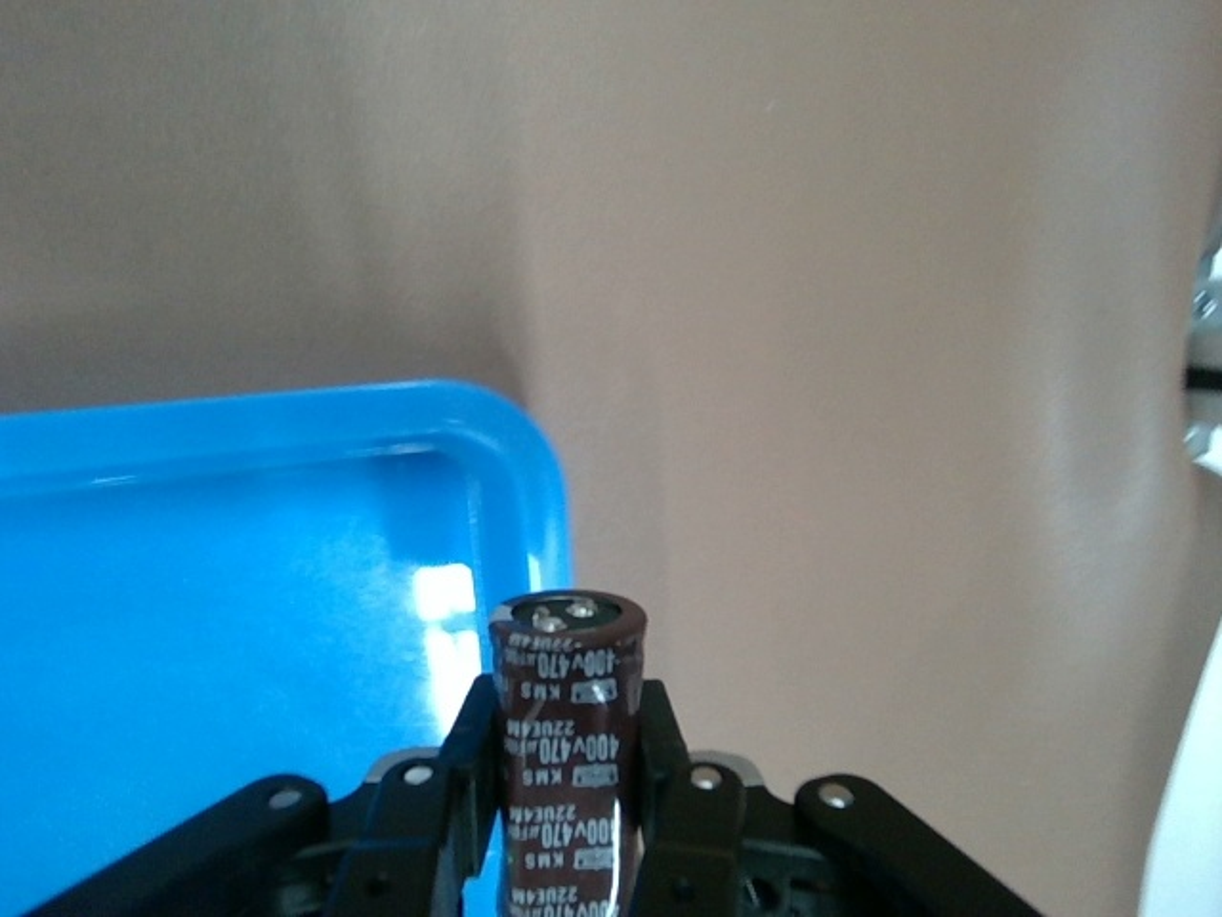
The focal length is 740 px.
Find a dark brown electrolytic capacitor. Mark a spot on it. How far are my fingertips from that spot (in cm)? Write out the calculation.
Where the fingertips would meet: pixel (570, 746), depth ≈ 16.4 cm
Dark brown electrolytic capacitor: pixel (568, 698), depth ≈ 12.5 cm
Forward = object depth - fingertip depth = 12.5 - 16.4 = -3.9 cm
Right of the fingertips ≈ 0.2 cm
Down from the fingertips ≈ -2.3 cm
Total distance = √(forward² + right² + down²) = √((-3.9)² + 0.2² + (-2.3)²) = 4.5 cm
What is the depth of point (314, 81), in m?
0.196
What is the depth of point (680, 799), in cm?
11.2
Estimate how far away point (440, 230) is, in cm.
21.4
